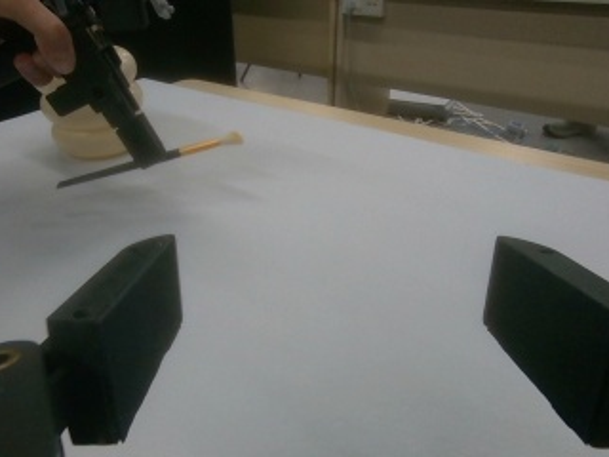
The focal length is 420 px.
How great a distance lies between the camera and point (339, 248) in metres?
0.32

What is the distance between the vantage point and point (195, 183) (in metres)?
0.40

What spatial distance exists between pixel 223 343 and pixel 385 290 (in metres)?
0.11

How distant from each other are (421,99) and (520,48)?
1027 mm

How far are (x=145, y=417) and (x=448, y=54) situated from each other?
1.64 m

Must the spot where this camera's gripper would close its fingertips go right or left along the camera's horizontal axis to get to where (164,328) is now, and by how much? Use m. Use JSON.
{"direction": "left", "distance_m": 0.036}

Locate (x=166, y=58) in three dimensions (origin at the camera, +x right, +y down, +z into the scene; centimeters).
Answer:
(-28.7, -35.5, 85.1)

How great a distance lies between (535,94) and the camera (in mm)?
1449

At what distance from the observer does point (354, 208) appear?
14.23 inches

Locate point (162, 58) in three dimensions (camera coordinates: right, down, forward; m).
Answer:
(-0.293, -0.352, 0.843)

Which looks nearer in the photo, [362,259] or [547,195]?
[362,259]

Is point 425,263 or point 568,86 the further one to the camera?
point 568,86

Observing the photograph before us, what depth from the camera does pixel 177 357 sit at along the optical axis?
234 millimetres

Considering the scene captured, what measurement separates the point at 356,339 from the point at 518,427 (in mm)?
90

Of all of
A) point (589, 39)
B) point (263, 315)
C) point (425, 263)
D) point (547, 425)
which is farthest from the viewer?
point (589, 39)

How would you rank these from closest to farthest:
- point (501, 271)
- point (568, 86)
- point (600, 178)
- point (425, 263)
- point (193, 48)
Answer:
point (501, 271) → point (425, 263) → point (600, 178) → point (193, 48) → point (568, 86)

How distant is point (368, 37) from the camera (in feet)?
5.43

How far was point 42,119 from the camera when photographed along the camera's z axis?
53.2 centimetres

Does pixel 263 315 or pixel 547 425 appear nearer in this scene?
pixel 547 425

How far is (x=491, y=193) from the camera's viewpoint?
383 mm

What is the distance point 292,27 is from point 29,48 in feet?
5.56

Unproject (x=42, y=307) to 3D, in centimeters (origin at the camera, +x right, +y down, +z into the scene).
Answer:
(-17.1, 5.2, 26.4)

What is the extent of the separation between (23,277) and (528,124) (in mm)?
2355

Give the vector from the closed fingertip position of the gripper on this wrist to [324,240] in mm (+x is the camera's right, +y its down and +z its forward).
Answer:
(9, 3, 212)

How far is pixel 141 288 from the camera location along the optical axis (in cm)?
7.6

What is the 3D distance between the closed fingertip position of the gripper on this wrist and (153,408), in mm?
153

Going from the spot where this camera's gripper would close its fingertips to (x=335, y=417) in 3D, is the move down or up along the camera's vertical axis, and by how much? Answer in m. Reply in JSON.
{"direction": "down", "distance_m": 0.088}
